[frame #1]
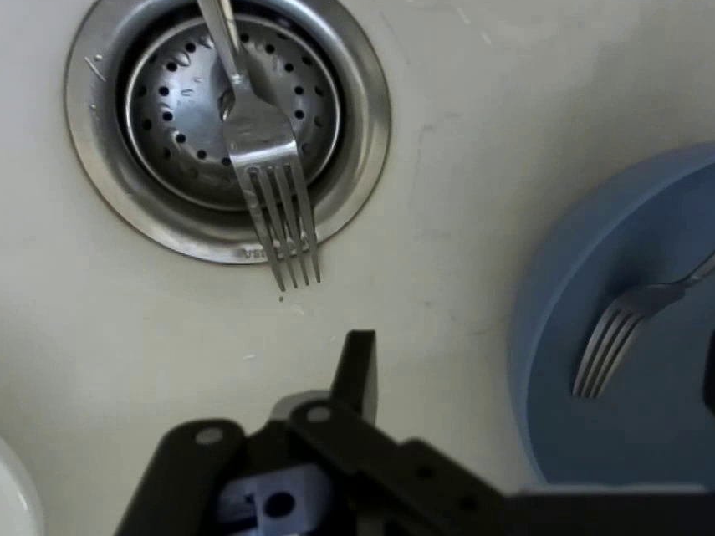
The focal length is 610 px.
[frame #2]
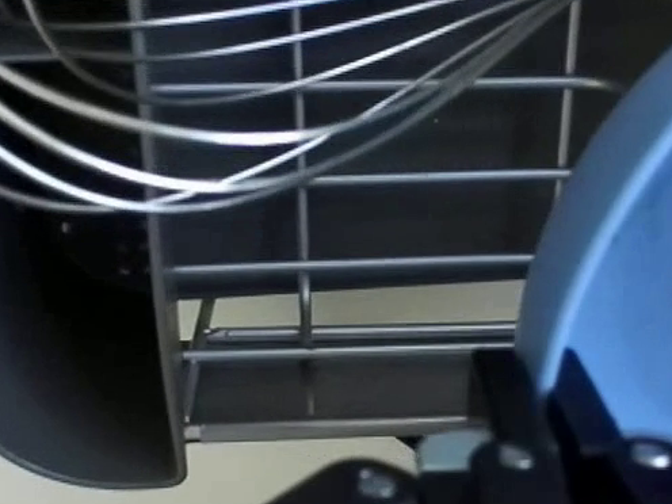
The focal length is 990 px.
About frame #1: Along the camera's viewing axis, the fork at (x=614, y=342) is twenty-seven centimetres out.
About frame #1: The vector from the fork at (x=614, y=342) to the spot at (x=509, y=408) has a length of six centimetres.
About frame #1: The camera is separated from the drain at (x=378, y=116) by twenty-four centimetres.
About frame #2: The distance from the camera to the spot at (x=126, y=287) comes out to thirty-four centimetres.
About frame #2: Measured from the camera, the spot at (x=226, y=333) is thirty-four centimetres away.
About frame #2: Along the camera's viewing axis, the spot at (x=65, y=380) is twenty-seven centimetres out.
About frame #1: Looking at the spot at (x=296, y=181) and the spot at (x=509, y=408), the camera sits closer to the spot at (x=296, y=181).
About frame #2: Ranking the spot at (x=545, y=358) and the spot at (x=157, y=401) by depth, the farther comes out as the spot at (x=157, y=401).
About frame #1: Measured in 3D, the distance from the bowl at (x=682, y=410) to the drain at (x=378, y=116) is twenty centimetres.
